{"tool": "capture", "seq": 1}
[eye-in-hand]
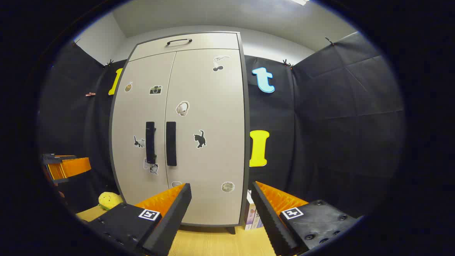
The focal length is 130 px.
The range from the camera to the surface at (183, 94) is 38.7 cm.
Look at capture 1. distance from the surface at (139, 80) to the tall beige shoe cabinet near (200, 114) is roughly 35.6 cm
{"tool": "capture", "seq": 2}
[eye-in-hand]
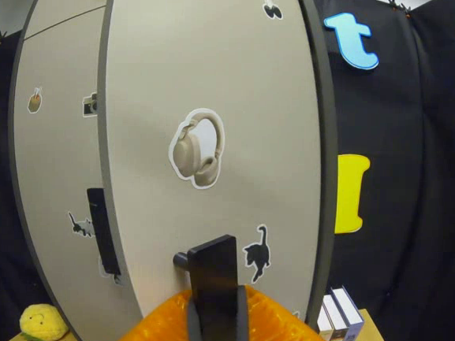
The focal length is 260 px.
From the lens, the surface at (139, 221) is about 10.6 cm away.
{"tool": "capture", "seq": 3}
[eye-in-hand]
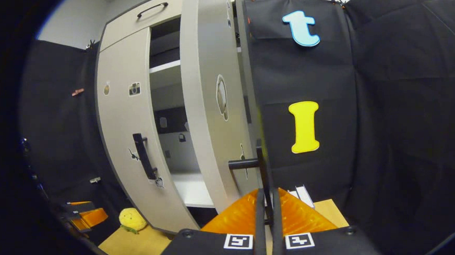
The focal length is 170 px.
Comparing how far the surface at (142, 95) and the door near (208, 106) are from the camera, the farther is the surface at (142, 95).
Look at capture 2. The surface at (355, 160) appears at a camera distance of 66.4 cm.
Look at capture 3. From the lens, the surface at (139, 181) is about 45.5 cm away.
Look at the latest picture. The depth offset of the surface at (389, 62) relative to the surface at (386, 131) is -9.7 cm.
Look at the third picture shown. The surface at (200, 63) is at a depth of 10.7 cm.
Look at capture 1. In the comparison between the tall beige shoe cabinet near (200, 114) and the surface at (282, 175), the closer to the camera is the tall beige shoe cabinet near (200, 114).
